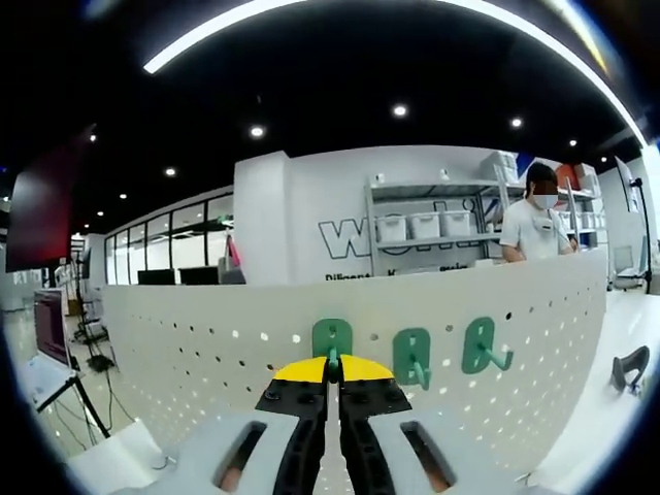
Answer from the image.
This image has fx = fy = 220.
how much further back is the surface at (x=345, y=232) compared to the pegboard at (x=207, y=339)
A rough figure will do.

~8 ft.

